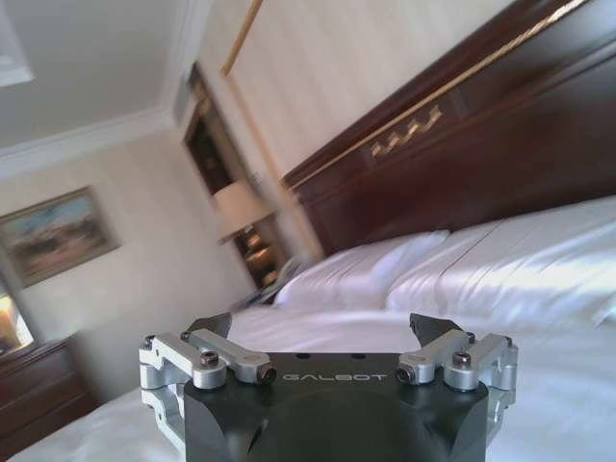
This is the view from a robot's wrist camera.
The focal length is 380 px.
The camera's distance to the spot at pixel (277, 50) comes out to 1.84 m.
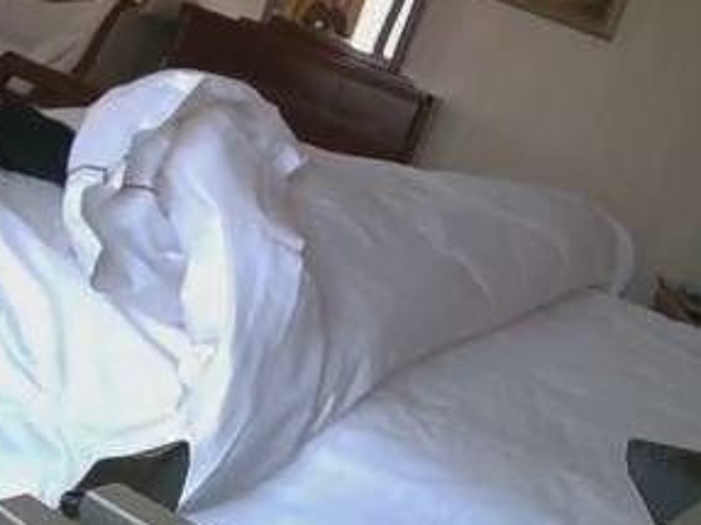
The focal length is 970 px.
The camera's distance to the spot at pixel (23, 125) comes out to 1.29 m.
